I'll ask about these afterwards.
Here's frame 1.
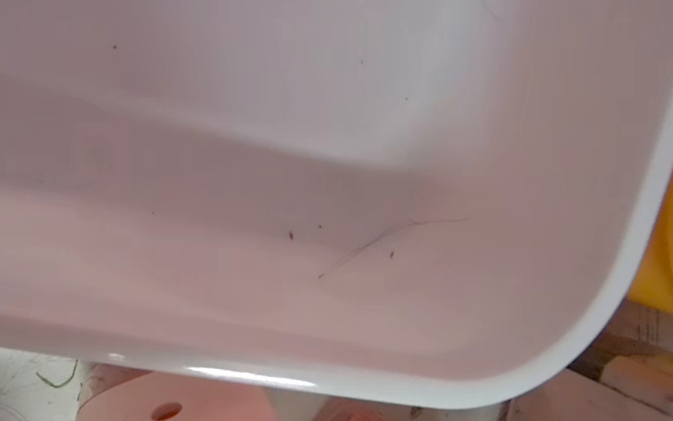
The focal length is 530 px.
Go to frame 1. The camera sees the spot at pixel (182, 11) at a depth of 171 millimetres.
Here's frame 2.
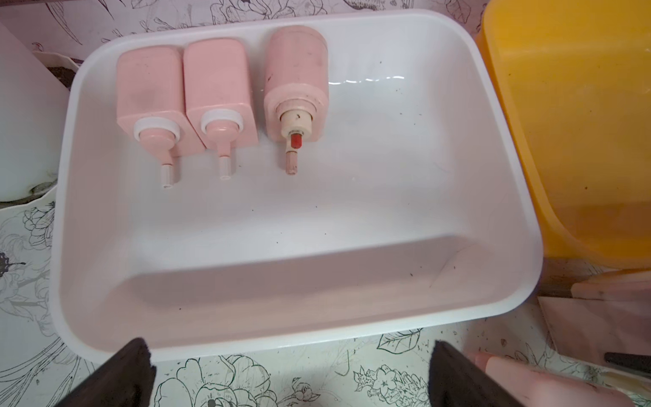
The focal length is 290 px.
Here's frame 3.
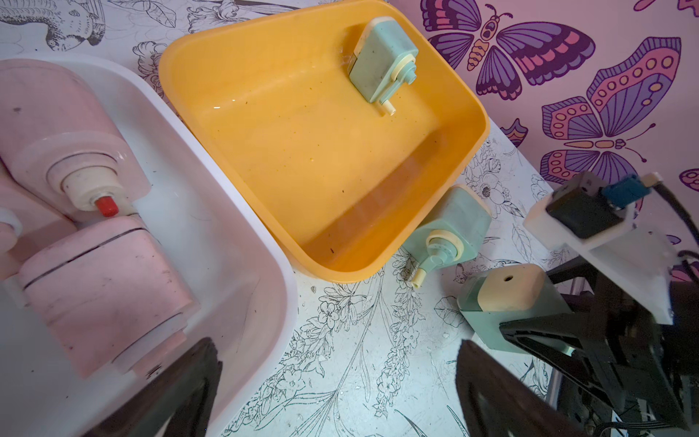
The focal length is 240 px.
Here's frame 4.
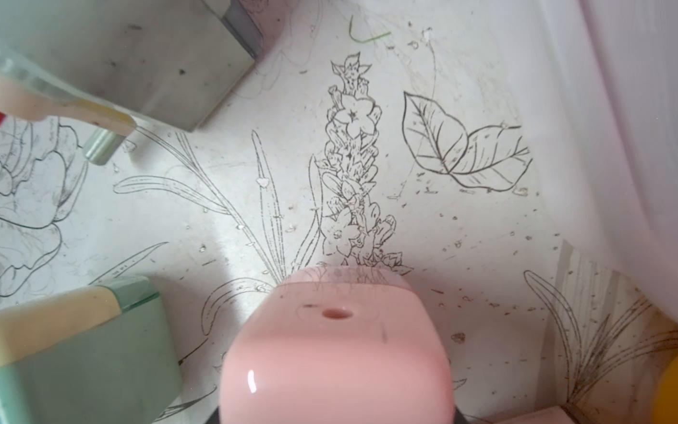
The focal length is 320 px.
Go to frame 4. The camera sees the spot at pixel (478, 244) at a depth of 155 millimetres.
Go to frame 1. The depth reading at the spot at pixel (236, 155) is 183 millimetres.
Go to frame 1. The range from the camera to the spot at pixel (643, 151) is 156 millimetres.
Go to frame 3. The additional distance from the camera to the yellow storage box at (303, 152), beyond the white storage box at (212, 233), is 66 millimetres.
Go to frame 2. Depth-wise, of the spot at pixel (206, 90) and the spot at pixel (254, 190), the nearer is the spot at pixel (206, 90).
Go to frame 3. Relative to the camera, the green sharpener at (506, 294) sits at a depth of 237 millimetres.
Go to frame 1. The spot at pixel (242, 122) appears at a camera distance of 183 millimetres.
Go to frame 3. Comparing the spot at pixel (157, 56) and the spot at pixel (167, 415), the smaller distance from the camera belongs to the spot at pixel (167, 415).
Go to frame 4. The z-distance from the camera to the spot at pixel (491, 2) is 154 millimetres.
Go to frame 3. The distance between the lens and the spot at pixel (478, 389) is 83 millimetres.
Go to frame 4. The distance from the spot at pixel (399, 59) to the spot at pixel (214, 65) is 84 millimetres.
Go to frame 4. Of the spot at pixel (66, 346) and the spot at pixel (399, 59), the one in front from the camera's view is the spot at pixel (66, 346).
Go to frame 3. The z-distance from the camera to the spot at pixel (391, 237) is 218 millimetres.
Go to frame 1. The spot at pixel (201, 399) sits 126 millimetres from the camera.
